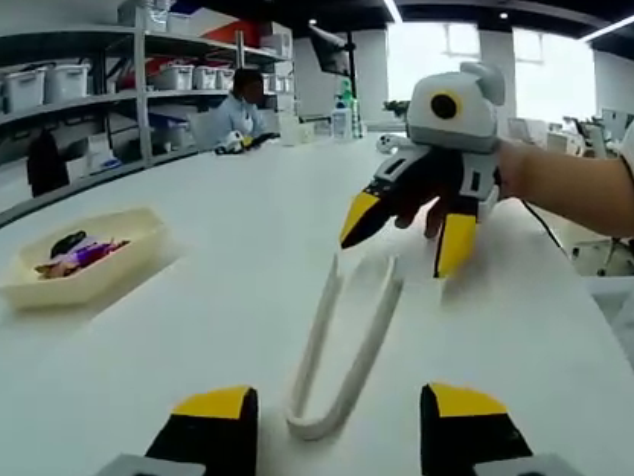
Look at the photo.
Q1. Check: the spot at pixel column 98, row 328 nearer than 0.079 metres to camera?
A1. no

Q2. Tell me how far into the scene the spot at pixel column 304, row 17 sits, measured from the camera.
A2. 4.59 metres

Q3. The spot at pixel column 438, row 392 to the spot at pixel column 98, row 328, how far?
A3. 0.22 metres

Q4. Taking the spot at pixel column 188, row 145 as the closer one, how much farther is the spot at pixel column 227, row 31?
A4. 0.83 metres

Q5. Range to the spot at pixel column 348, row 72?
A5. 2.08 metres

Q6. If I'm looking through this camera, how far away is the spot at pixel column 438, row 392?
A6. 0.10 metres

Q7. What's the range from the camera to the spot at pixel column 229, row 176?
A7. 0.73 metres

